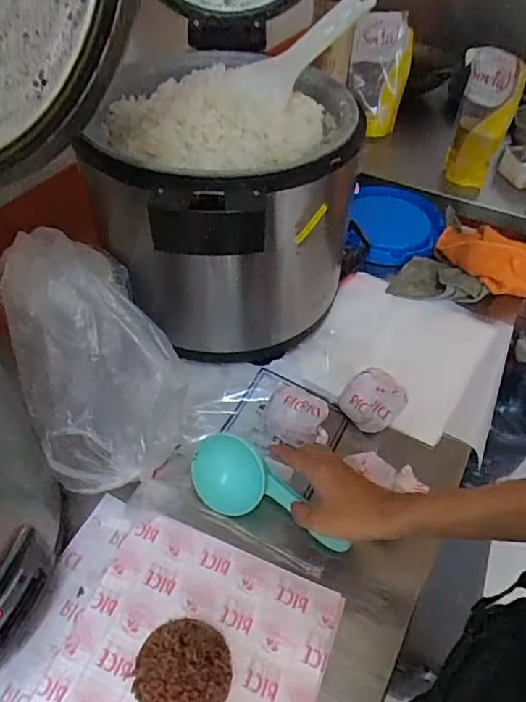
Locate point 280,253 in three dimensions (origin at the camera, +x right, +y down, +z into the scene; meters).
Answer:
(0.024, -0.133, 0.686)

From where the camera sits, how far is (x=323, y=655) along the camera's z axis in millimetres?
504

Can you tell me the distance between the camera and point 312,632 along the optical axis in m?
0.517

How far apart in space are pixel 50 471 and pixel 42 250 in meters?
0.240

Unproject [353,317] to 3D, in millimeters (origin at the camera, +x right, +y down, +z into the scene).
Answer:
(147, -55, 819)

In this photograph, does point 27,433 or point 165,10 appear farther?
point 165,10

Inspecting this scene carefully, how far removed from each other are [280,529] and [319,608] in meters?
0.095

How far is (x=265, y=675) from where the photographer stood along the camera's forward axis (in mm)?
496

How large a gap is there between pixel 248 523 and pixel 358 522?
0.560 ft

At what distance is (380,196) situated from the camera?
1004 mm

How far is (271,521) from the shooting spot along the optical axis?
0.601 m

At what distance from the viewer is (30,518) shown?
0.513 m

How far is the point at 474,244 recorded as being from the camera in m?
0.853

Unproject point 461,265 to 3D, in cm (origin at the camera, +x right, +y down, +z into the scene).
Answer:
(34.8, -14.9, 87.9)

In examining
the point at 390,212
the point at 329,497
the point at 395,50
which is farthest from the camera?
the point at 395,50

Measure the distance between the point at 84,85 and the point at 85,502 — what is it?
453 mm

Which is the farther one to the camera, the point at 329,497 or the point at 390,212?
the point at 390,212

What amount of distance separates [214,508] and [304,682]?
0.201m

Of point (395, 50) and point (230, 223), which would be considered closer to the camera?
point (230, 223)

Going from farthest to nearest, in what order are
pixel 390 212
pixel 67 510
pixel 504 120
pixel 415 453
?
1. pixel 504 120
2. pixel 390 212
3. pixel 415 453
4. pixel 67 510

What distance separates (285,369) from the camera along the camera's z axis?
2.418 ft

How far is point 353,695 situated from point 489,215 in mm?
971

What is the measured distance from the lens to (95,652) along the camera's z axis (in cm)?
50.5
